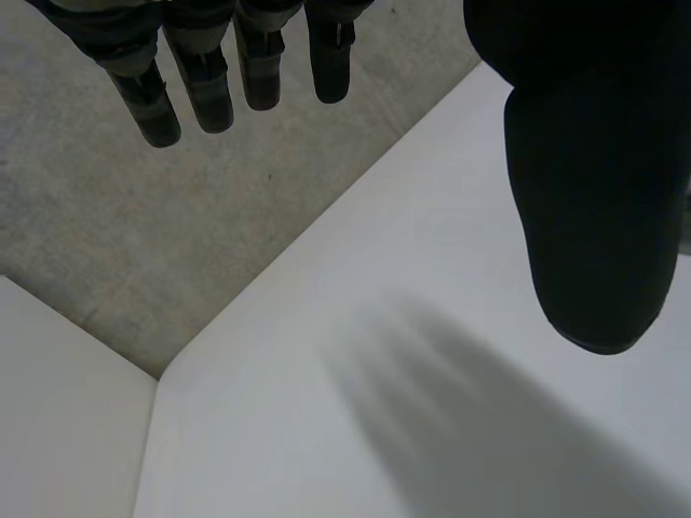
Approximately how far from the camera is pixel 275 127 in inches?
24.95

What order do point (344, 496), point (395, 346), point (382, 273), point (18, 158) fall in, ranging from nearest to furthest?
point (344, 496)
point (395, 346)
point (382, 273)
point (18, 158)

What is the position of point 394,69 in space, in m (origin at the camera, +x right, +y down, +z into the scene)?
(0.075, -0.303, 0.663)

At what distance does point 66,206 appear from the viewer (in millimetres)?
580

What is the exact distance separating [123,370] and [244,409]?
0.963 ft

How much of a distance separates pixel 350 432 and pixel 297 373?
4.38 inches

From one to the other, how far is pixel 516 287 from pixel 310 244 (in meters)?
0.376

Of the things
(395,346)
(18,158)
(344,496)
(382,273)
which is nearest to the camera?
(344,496)

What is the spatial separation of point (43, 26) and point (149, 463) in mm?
543

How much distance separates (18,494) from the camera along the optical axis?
0.359m

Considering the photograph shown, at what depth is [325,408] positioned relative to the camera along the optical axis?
0.345 meters

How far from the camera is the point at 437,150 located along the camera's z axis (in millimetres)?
560

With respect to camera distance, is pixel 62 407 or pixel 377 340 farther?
pixel 62 407

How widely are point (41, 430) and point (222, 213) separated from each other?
35.1 cm

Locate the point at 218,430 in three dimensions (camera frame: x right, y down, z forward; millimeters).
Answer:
(-131, 171, 431)

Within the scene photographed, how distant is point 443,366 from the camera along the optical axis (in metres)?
0.292

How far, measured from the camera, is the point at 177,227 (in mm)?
632

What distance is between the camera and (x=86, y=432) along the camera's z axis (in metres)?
0.468

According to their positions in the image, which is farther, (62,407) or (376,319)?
(62,407)

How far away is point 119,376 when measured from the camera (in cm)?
59.7

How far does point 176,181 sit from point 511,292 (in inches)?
19.71

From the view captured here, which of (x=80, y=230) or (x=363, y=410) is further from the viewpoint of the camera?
(x=80, y=230)

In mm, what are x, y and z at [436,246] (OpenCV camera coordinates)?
(85, -15, 401)
